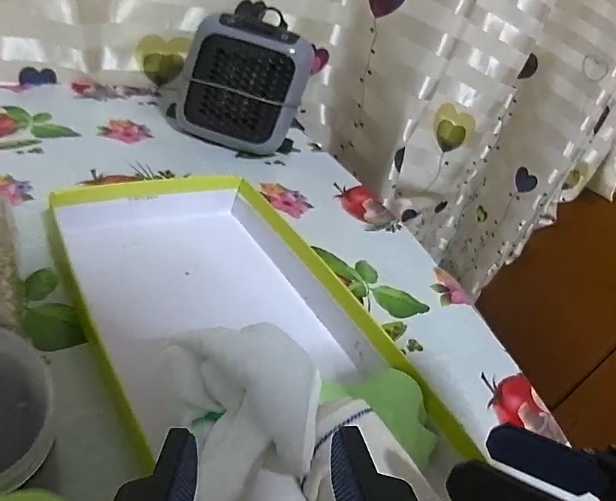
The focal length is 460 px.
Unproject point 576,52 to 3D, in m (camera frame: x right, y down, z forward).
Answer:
(0.485, -0.372, 0.680)

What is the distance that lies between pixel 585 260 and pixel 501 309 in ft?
0.784

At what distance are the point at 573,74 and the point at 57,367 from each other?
874 mm

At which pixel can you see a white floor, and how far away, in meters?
[179,255], 0.305 meters

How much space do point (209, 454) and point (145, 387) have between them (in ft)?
0.252

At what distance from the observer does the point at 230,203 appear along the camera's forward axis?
0.362 metres

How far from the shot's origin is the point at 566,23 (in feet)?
2.218

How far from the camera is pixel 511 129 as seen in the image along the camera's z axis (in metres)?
0.837

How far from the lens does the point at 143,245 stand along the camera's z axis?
0.975 feet

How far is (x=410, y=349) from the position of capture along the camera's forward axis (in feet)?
1.056

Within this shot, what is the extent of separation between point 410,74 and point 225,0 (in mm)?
243

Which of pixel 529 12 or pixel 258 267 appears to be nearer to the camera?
pixel 258 267

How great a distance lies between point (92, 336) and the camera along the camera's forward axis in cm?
21.0

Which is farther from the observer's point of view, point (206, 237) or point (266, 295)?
point (206, 237)

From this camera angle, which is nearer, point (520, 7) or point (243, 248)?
point (243, 248)

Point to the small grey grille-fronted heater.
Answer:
[247,93]

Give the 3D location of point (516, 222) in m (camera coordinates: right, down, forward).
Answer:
(0.420, -0.067, 0.869)

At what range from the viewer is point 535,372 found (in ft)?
3.118

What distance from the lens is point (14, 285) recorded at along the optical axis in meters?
0.189
